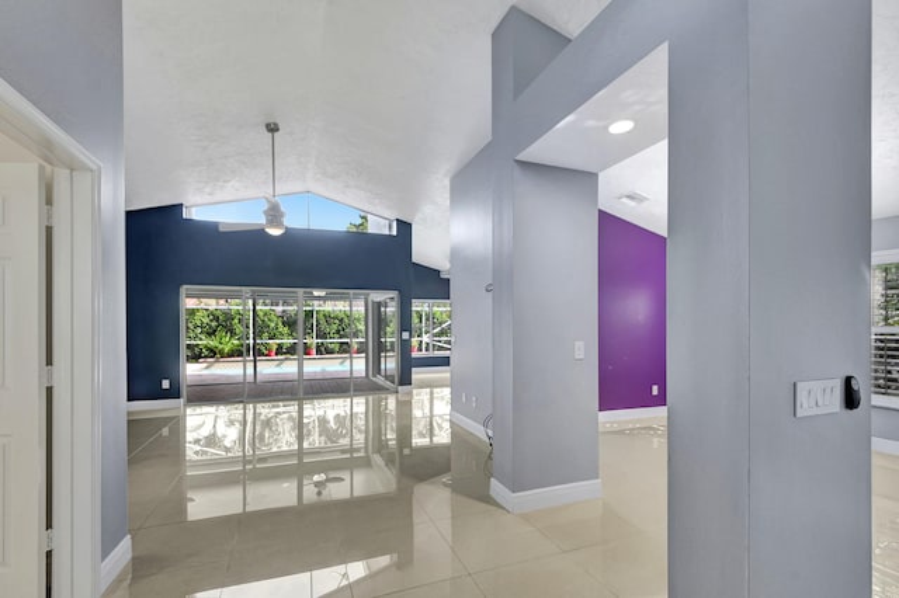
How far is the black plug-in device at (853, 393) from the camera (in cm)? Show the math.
Edge pixels: (852, 375), (852, 410)
Actual span: about 13.3 cm
Span in the image = 410 - 375 = 35 px
Focal length: about 430 px
Distance from the camera = focal length * actual span / span in the image = 430 * 13.3 / 35 = 163.4 cm
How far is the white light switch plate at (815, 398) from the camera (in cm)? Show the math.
Edge pixels: (794, 398), (841, 398)
Actual span: about 17.1 cm
Span in the image = 841 - 794 = 47 px
Distance from the camera = focal length * actual span / span in the image = 430 * 17.1 / 47 = 156.4 cm
